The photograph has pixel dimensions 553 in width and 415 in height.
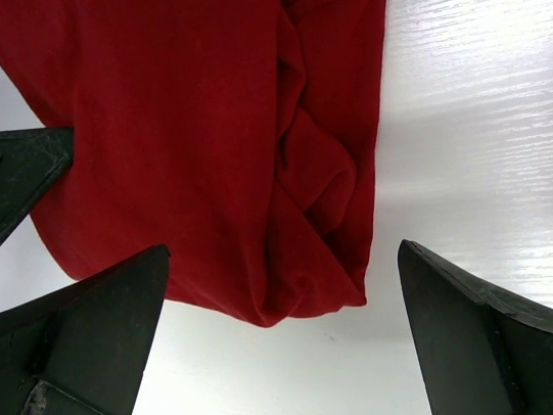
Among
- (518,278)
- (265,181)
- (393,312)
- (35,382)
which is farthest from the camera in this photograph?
(393,312)

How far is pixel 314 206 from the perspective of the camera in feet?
0.630

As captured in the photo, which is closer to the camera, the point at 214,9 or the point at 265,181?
the point at 214,9

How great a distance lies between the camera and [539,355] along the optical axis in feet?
0.202

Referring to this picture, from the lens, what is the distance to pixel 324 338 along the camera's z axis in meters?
0.250

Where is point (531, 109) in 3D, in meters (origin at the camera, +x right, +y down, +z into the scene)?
(0.113, -0.043, 0.171)

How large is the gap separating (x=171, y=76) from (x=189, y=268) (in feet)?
0.295

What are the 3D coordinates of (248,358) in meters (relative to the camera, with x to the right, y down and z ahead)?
(-0.019, 0.103, 0.278)

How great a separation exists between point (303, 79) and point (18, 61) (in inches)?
5.05

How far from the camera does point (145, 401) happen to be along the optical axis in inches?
13.15

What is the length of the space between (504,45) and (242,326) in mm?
219

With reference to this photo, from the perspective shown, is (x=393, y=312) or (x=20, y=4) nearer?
(x=20, y=4)

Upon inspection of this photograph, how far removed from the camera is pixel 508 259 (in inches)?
7.62

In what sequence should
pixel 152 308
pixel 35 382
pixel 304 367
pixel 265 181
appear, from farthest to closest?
pixel 304 367 → pixel 265 181 → pixel 152 308 → pixel 35 382

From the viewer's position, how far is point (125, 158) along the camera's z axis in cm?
18.2

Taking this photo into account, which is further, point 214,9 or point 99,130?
point 99,130

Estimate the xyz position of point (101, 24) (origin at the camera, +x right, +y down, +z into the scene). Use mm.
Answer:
(-70, -73, 162)

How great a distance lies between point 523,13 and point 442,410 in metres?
0.159

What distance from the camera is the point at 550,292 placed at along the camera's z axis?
0.626ft

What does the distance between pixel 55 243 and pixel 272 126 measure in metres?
0.134

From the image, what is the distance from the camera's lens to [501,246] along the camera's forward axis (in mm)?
193

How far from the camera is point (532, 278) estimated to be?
19.2cm

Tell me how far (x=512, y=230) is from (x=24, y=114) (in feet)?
1.044
